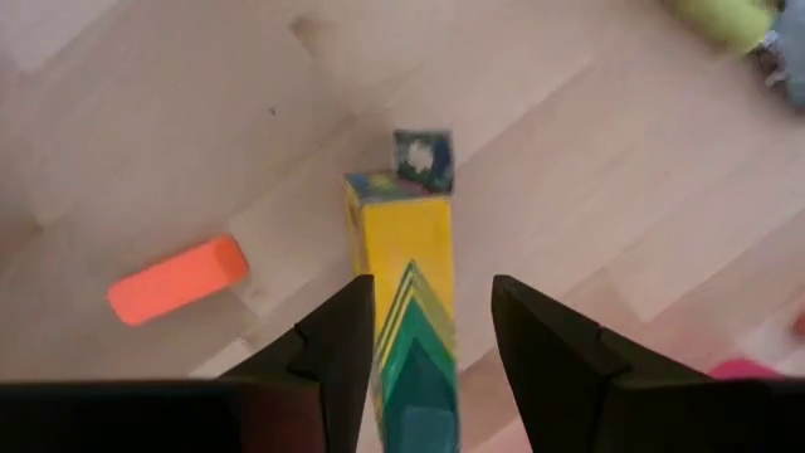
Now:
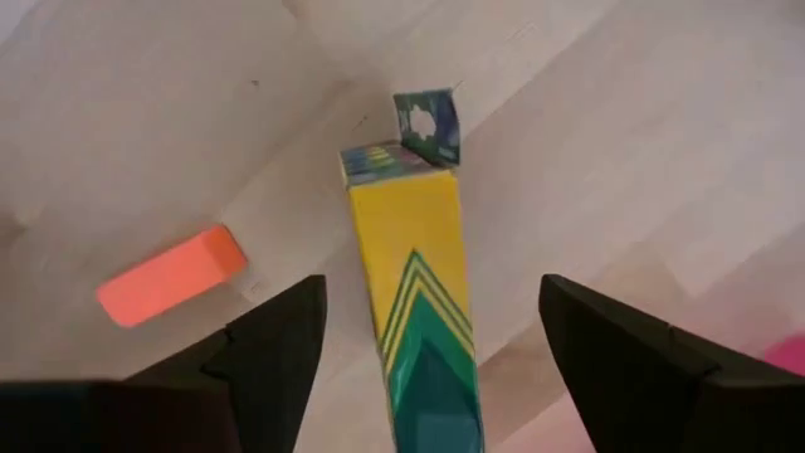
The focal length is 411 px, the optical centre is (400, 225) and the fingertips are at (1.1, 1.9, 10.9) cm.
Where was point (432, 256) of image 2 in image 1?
[426, 267]
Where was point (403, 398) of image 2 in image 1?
[393, 391]
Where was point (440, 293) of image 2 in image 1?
[430, 299]
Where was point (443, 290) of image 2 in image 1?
[433, 296]
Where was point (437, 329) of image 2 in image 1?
[425, 331]
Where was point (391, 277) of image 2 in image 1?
[391, 283]
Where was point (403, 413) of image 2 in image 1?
[392, 405]
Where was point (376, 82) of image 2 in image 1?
[379, 118]
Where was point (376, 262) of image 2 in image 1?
[379, 270]
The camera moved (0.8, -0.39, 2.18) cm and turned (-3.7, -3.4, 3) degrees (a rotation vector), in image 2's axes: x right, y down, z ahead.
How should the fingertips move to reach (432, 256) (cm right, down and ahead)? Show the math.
Match in image 1: (426, 267)
Lens distortion: small
With the camera's turn undone = (426, 267) rotated by (3.7, 3.4, -3) degrees = (452, 238)
Parallax in x = 452 - 432 = 20 px
Pixels from centre = 452 - 400 = 52 px
Depth = (focal length × move right - pixels from centre × move ahead) / parallax = (411 × 0.8 - 52 × 2.18) / 20 = (328.8 - 113.36) / 20 = 215.44 / 20 = 10.8 cm
Right of the camera = (x - centre x) × depth / focal length = (432 - 400) × 10.8 / 411 = 0.8 cm
Down from the camera = (y - centre y) × depth / focal length = (256 - 225) × 10.8 / 411 = 0.8 cm
Offset = (right, down, depth) - fingertips = (0.8, 0.8, 10.8) - (1.1, 1.9, 10.9) = (-0.3, -1.1, -0.1) cm
Would the fingertips close on that exact spot? maybe
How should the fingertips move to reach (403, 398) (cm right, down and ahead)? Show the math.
Match in image 1: (393, 391)
Lens distortion: small
With the camera's turn undone = (393, 391) rotated by (3.7, 3.4, -3) degrees = (425, 361)
Parallax in y = 361 - 398 = -37 px
Pixels from centre = 361 - 225 = 136 px
Depth = (focal length × move down - pixels from centre × move ahead) / parallax = (411 × (-0.39) - 136 × 2.18) / (-37) = (-160.29 - 296.48) / (-37) = -456.77 / (-37) = 12.3 cm
Right of the camera = (x - centre x) × depth / focal length = (403 - 400) × 12.3 / 411 = 0.1 cm
Down from the camera = (y - centre y) × depth / focal length = (398 - 225) × 12.3 / 411 = 5.2 cm
Offset = (right, down, depth) - fingertips = (0.1, 5.2, 12.3) - (1.1, 1.9, 10.9) = (-1.0, 3.3, 1.4) cm
Would the fingertips close on that exact spot? no
